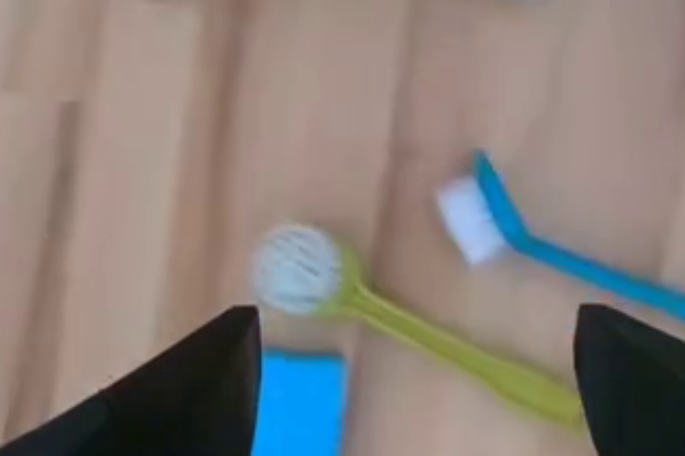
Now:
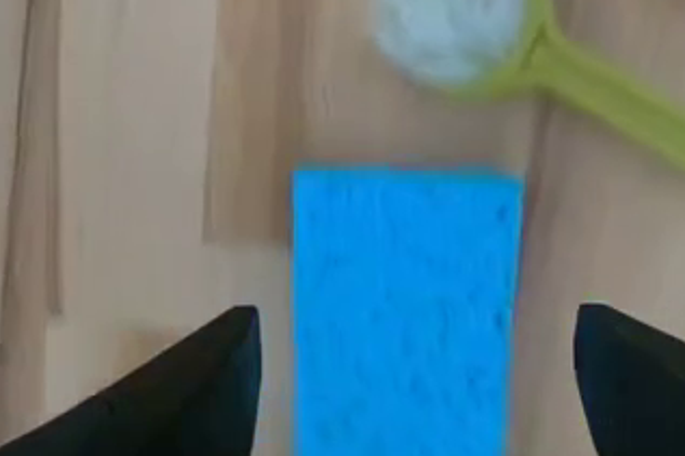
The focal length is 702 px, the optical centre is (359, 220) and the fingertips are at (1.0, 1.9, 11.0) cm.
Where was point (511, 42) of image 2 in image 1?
[334, 290]
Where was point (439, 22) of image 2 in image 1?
[292, 280]
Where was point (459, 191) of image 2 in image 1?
[307, 373]
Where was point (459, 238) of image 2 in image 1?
[309, 402]
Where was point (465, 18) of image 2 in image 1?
[306, 279]
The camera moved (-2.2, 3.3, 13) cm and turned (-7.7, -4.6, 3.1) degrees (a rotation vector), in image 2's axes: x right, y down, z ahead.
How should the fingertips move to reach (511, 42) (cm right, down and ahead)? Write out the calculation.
Same point in image 1: (334, 290)
Lens distortion: small
Without the rotation = (334, 290) rotated by (7.7, 4.6, -3.1) degrees = (392, 195)
Shift in y = 195 - 42 = 153 px
Pixels from centre = 195 - 220 = -25 px
Depth = (focal length × move down - pixels from centre × move ahead) / shift = (702 × 3.3 - (-25) × 13) / 153 = (2316.6 - (-325)) / 153 = 2641.6 / 153 = 17.3 cm
Right of the camera = (x - centre x) × depth / focal length = (511 - 359) × 17.3 / 702 = 3.7 cm
Down from the camera = (y - centre y) × depth / focal length = (42 - 220) × 17.3 / 702 = -4.4 cm
Offset = (right, down, depth) - fingertips = (3.7, -4.4, 17.3) - (1.0, 1.9, 11.0) = (2.7, -6.3, 6.3) cm
Would the fingertips close on that exact spot? no
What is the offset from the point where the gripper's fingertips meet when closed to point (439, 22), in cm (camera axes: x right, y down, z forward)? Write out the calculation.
Same point in image 1: (292, 280)
Lens distortion: small
Without the rotation = (292, 280) rotated by (7.7, 4.6, -3.1) degrees = (349, 187)
Shift in y = 187 - 22 = 165 px
Pixels from centre = 187 - 220 = -33 px
Depth = (focal length × move down - pixels from centre × move ahead) / shift = (702 × 3.3 - (-33) × 13) / 165 = (2316.6 - (-429)) / 165 = 2745.6 / 165 = 16.6 cm
Right of the camera = (x - centre x) × depth / focal length = (439 - 359) × 16.6 / 702 = 1.9 cm
Down from the camera = (y - centre y) × depth / focal length = (22 - 220) × 16.6 / 702 = -4.7 cm
Offset = (right, down, depth) - fingertips = (1.9, -4.7, 16.6) - (1.0, 1.9, 11.0) = (0.9, -6.6, 5.6) cm
Would the fingertips close on that exact spot? no
